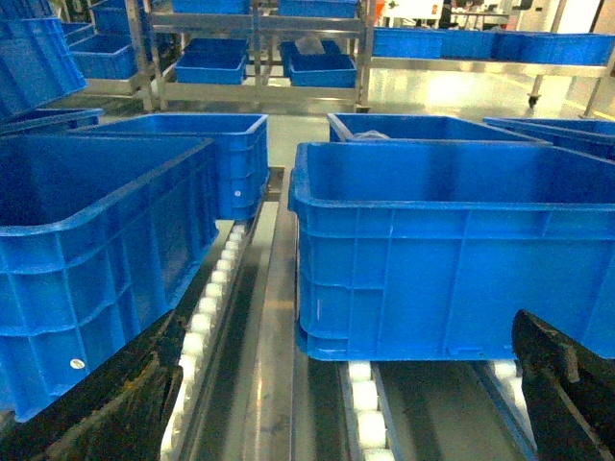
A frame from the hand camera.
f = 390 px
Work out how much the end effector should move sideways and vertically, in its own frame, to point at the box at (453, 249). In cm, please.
Move 10.8 cm to the right and 10.2 cm down.

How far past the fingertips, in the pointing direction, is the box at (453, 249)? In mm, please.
The box at (453, 249): 200 mm.

